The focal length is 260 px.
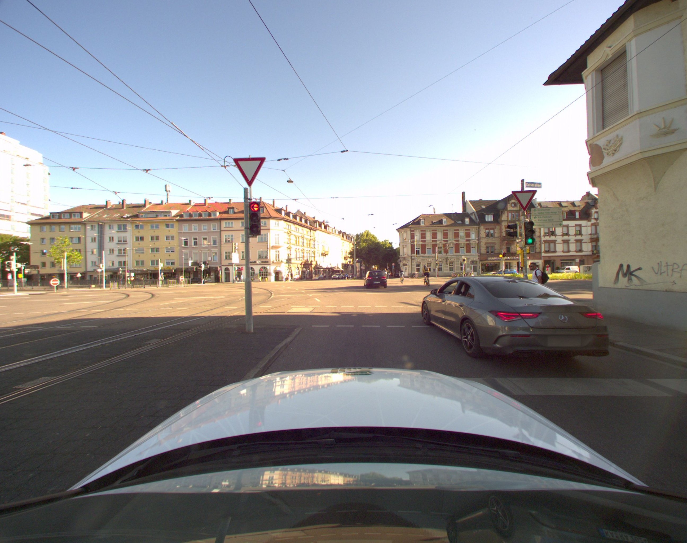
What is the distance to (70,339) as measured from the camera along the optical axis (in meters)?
5.79

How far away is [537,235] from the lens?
5701 centimetres

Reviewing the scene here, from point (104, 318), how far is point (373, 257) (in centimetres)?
6196

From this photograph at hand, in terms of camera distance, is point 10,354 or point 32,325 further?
point 32,325

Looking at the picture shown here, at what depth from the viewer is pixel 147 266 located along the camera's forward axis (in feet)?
192

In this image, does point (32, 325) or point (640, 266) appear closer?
point (640, 266)

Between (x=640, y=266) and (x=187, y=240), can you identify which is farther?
(x=187, y=240)

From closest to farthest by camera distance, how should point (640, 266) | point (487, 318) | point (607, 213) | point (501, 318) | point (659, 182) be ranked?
1. point (501, 318)
2. point (487, 318)
3. point (659, 182)
4. point (640, 266)
5. point (607, 213)

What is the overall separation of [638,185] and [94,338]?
1353 cm

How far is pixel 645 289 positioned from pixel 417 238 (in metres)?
52.5

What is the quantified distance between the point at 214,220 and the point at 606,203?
63848 millimetres

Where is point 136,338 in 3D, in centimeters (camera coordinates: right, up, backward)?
(-480, -153, -583)

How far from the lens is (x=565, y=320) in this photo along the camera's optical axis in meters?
3.48

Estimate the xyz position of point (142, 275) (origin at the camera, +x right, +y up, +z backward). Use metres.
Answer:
(-46.89, -1.28, -58.62)

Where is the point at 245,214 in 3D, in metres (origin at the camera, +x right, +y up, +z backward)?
(-2.53, 1.36, -6.34)

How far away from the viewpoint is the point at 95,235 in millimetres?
58681

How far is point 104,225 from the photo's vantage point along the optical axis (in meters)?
58.7

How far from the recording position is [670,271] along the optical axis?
5.89m

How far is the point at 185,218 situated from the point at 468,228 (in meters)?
63.7

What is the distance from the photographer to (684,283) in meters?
5.63

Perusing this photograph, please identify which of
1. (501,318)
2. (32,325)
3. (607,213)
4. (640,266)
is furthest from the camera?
(32,325)

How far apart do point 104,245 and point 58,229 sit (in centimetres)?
1115

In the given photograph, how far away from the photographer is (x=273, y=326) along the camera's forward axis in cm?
688
